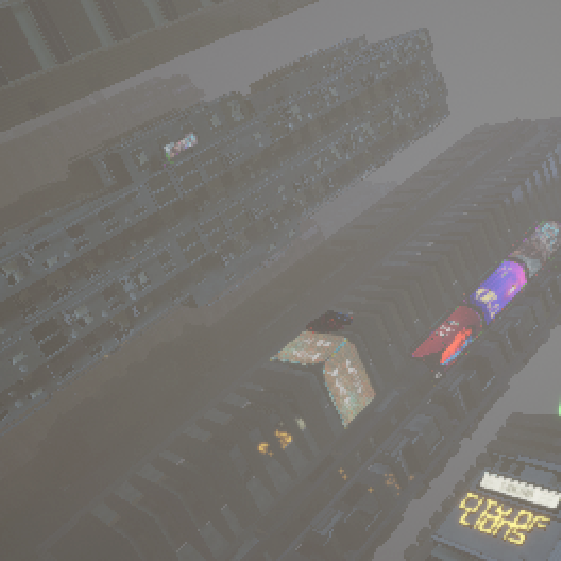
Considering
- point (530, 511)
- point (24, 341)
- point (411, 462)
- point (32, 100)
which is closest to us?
point (24, 341)

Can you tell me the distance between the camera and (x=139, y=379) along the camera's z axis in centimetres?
7805

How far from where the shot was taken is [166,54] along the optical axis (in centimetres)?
6832

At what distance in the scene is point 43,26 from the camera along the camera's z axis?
58198mm

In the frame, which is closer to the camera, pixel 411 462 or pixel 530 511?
pixel 530 511

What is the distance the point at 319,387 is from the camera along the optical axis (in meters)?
77.1

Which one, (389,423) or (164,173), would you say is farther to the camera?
(389,423)

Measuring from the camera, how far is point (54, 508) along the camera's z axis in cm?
6801

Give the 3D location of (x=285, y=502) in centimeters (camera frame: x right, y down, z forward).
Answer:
(83, 2329, 7279)

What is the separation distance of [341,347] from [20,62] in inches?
1712

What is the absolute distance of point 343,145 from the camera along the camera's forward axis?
75632mm

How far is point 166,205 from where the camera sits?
62744mm

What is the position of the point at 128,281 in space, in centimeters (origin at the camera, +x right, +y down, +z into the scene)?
(-1303, -1, 6057)

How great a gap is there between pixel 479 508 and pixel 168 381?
36.5m

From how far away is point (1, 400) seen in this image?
56405 millimetres

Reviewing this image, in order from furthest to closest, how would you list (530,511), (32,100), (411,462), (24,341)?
(411,462) > (530,511) > (32,100) > (24,341)

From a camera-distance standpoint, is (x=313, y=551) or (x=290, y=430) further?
(x=290, y=430)

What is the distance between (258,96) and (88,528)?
154 feet

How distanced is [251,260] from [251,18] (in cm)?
2713

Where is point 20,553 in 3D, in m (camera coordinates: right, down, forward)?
(-23.97, 25.33, 66.45)

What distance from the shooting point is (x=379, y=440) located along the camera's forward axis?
7843 centimetres

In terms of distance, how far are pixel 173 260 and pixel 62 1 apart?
2431 centimetres

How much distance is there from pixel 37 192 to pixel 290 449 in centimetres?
3828
